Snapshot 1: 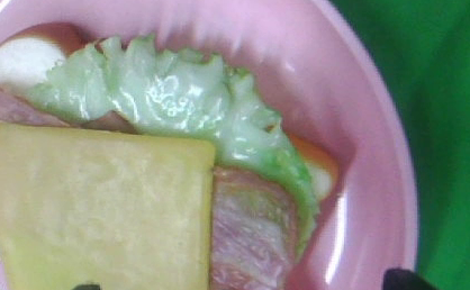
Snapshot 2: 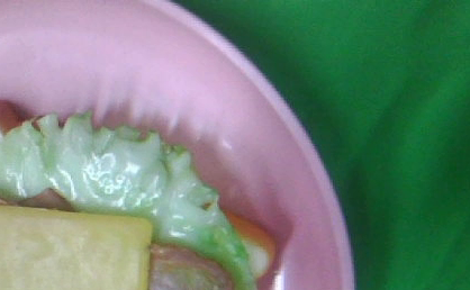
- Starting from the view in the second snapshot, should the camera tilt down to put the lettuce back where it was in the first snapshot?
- Yes.
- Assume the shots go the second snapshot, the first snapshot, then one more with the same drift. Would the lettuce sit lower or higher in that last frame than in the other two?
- Higher.
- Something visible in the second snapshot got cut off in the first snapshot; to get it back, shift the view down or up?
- Up.
